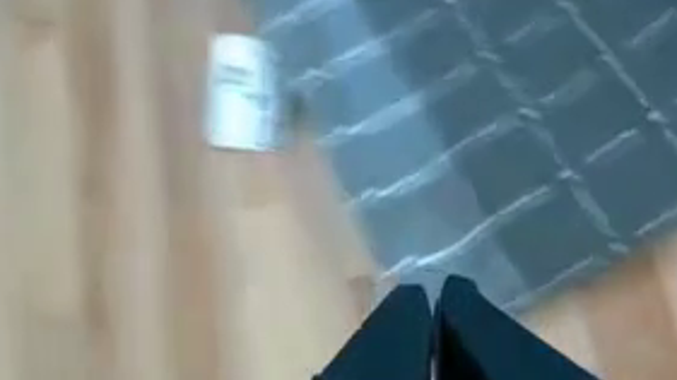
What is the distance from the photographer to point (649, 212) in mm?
279

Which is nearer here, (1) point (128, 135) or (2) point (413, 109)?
(2) point (413, 109)

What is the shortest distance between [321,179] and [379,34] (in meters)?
0.069

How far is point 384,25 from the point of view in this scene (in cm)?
34.4

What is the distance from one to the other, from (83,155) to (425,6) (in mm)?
186

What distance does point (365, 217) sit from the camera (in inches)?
12.74

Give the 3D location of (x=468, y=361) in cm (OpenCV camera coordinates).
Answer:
(1.4, 1.8, 8.1)

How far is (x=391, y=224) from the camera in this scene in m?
0.318

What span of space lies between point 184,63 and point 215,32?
0.071 ft

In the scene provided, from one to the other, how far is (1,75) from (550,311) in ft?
1.052

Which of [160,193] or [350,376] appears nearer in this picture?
[350,376]

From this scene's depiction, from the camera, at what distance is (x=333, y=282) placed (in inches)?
12.68

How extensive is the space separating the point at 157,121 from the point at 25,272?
0.331ft

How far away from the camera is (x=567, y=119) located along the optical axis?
0.984ft

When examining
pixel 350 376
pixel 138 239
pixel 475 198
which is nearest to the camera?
pixel 350 376

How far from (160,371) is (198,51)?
15.2 centimetres

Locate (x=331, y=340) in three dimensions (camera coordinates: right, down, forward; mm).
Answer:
(-3, 61, 316)

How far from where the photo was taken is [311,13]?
361 mm

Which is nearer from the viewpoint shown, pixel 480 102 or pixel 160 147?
pixel 480 102

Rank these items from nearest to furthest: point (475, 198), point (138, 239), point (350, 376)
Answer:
point (350, 376)
point (475, 198)
point (138, 239)

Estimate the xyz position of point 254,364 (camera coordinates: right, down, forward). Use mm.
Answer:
(-35, 73, 327)

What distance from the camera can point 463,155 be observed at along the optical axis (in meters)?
0.313

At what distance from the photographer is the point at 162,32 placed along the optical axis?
394mm
